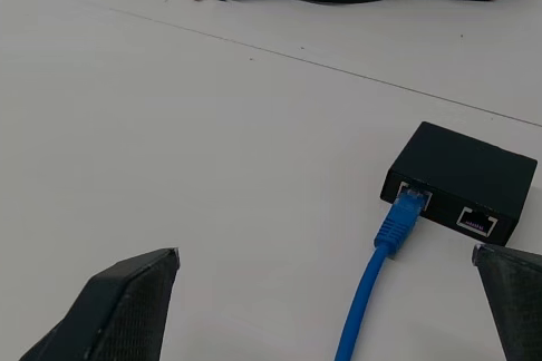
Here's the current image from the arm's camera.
[request] Grasp planning: width of the small black box near [474, 182]? Use cm.
[reply] 5.2
